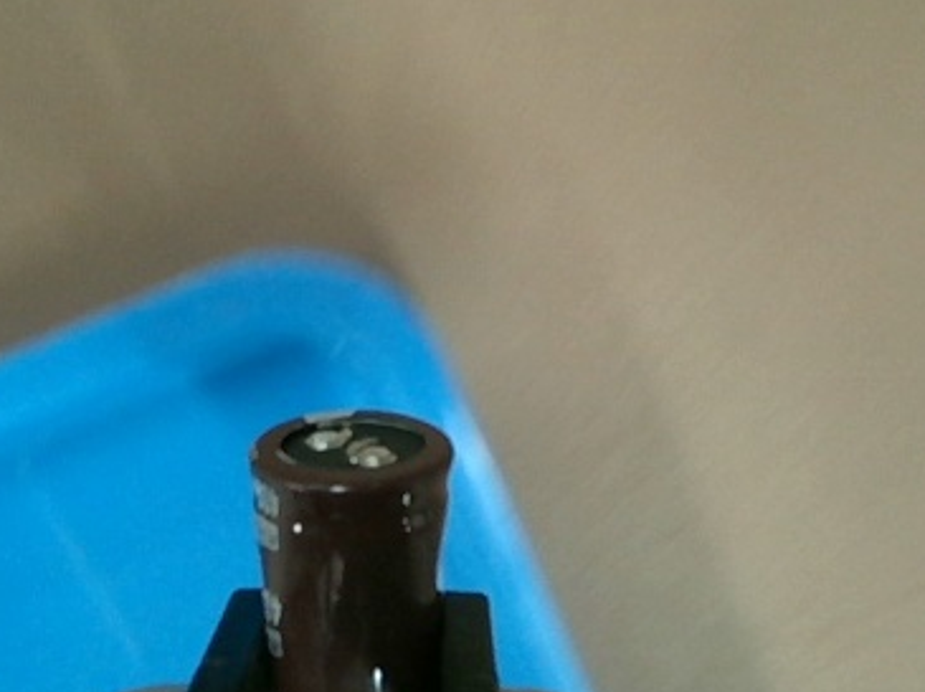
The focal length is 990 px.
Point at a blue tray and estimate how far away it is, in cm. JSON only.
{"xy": [13, 543], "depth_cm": 24.6}
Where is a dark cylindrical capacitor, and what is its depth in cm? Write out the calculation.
Location: (350, 485)
Edge pixels: (267, 633), (439, 633)
Span in the image = 439 - 267 = 172 px
Actual span ≈ 2.4 cm
Distance = focal length × actual span / span in the image = 990 × 2.4 / 172 = 13.8 cm
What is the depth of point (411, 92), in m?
0.220
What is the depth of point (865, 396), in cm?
23.6
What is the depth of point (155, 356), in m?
0.199
